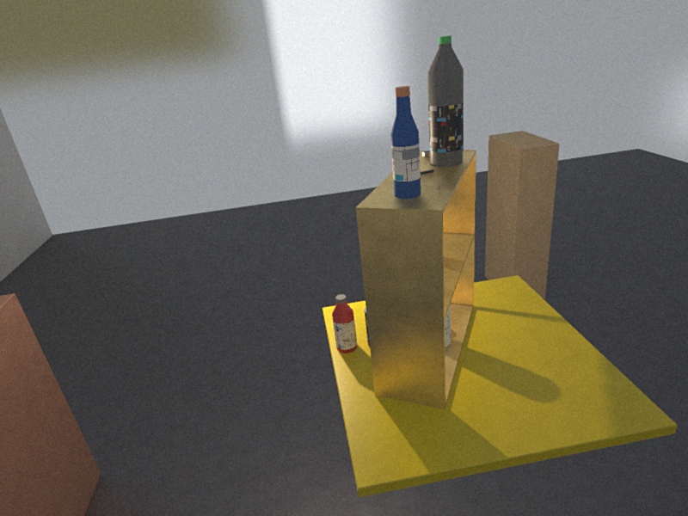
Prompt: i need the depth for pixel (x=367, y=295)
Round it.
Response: 4 ft.

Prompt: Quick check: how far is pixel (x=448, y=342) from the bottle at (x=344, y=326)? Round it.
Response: 1 ft.

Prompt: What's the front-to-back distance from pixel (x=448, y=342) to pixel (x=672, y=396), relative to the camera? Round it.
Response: 3 ft.

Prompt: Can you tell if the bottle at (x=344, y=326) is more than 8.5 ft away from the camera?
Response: No.

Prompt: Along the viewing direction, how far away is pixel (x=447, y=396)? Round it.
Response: 4 ft.

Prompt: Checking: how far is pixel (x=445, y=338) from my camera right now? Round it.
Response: 4 ft.

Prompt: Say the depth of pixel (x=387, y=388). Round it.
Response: 4 ft.

